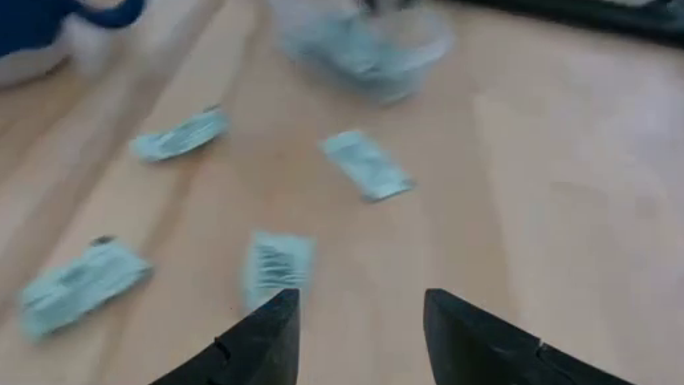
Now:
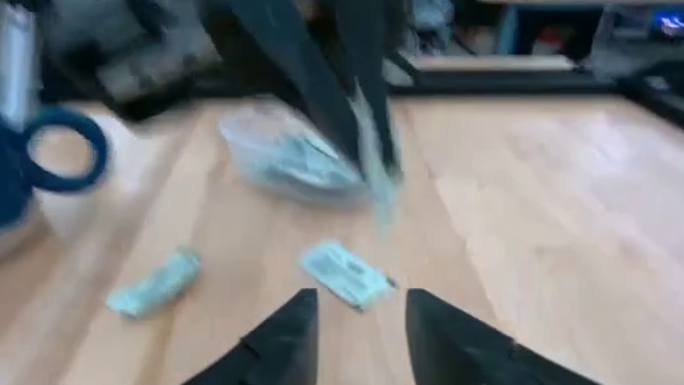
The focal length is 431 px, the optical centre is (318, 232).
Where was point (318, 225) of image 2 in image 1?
[349, 114]
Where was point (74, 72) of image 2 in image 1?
moved
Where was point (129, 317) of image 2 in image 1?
[147, 163]
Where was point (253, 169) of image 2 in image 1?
[291, 42]
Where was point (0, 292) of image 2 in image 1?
[26, 113]
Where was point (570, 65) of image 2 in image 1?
[650, 2]
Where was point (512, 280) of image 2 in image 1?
[526, 208]
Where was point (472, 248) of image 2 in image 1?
[496, 170]
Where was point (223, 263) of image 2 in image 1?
[248, 131]
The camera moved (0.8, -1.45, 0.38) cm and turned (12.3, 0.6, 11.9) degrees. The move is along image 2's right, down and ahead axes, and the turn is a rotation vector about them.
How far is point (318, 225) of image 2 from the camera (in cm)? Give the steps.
Same point in image 1: (349, 114)
Lens distortion: small
With the camera's turn undone = (349, 114) rotated by (-12.3, -0.6, -11.9) degrees = (329, 206)
Parallax in y = 206 - 225 = -19 px
Pixels from centre = 206 - 232 = -26 px
Depth = (focal length · move down - pixels from centre · move ahead) / parallax = (431 · (-1.45) - (-26) · 0.38) / (-19) = (-624.95 - (-9.88)) / (-19) = -615.07 / (-19) = 32.4 cm
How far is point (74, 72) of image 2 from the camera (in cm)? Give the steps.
Same point in image 1: it moved, so can't triangulate
Depth ≈ 15.6 cm
